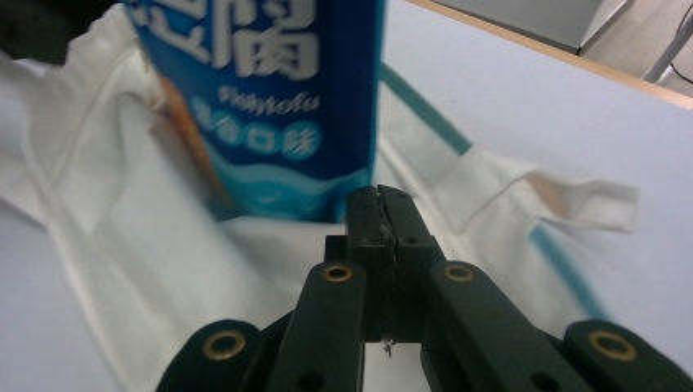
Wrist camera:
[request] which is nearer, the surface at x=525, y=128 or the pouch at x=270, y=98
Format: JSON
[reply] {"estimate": "pouch at x=270, y=98"}
